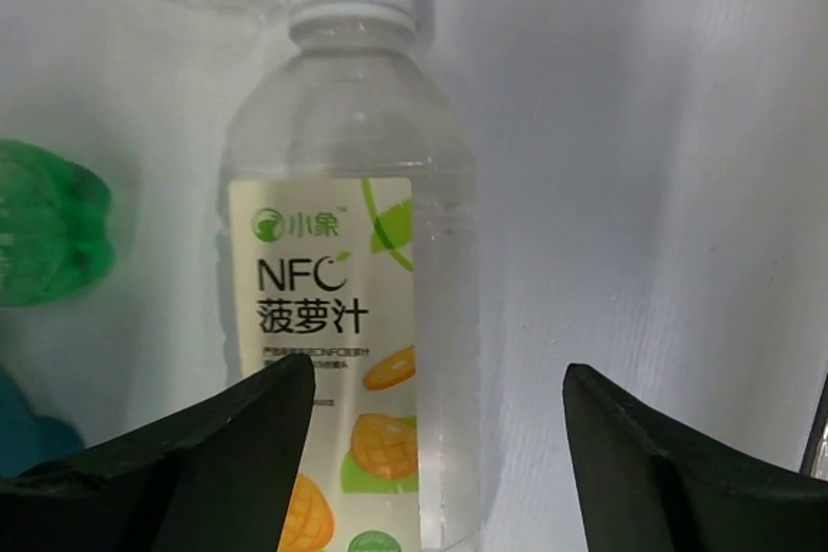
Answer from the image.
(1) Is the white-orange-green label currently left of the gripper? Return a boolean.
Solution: True
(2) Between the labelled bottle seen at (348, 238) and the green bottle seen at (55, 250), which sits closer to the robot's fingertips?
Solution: The labelled bottle
